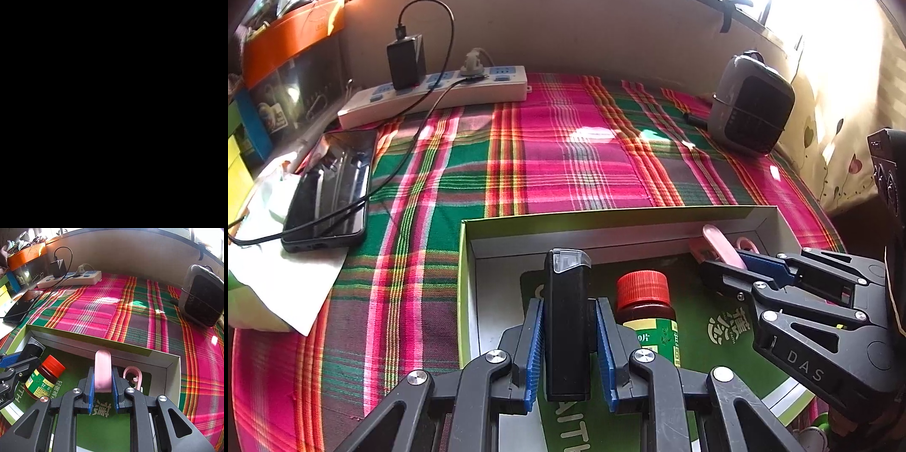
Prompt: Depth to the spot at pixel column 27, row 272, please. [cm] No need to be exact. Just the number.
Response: 31

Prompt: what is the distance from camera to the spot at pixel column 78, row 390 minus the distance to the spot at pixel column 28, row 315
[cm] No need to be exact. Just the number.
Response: -14

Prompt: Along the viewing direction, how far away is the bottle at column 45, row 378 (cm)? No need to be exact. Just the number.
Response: 9

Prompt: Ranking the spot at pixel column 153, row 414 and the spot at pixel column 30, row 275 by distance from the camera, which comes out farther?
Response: spot at pixel column 30, row 275

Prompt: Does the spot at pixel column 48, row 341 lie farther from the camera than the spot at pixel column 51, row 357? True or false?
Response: True.

